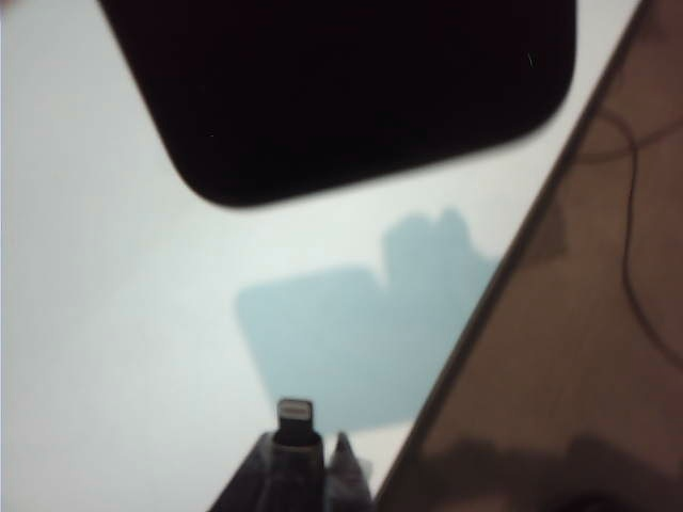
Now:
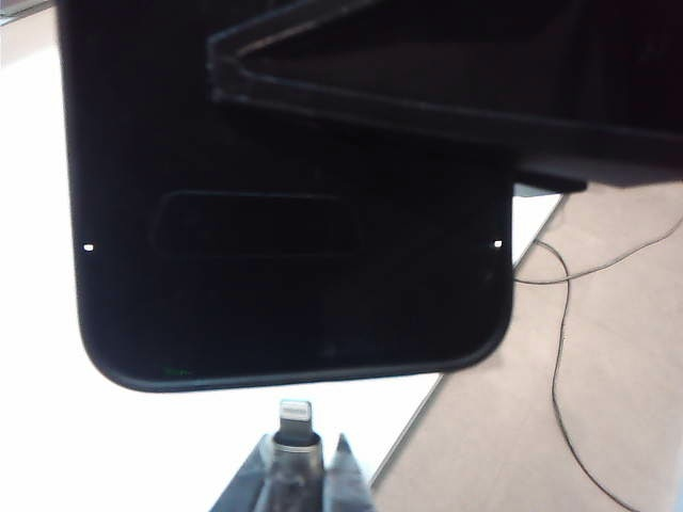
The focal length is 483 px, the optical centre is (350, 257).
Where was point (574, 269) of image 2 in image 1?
[639, 136]
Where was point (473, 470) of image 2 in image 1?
[545, 359]
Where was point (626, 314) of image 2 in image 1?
out of view
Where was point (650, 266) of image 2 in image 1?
out of view
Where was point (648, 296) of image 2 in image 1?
out of view
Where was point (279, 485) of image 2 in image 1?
moved
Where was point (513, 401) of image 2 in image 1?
[582, 287]
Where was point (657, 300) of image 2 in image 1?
out of view
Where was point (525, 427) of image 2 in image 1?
[596, 311]
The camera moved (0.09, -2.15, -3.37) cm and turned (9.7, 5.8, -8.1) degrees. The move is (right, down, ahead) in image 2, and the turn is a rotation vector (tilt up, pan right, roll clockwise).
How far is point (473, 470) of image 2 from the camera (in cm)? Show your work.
Match in image 1: (545, 359)
Lens distortion: small
Without the rotation = (545, 359) rotated by (-9.7, -5.8, 8.1) degrees = (477, 467)
Shift in x = 477 - 473 = 4 px, too small to triangulate
Estimated depth ~ 128.5 cm
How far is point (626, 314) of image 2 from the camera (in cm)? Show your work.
Match in image 1: out of view, so can't triangulate
Estimated depth ~ 159.6 cm
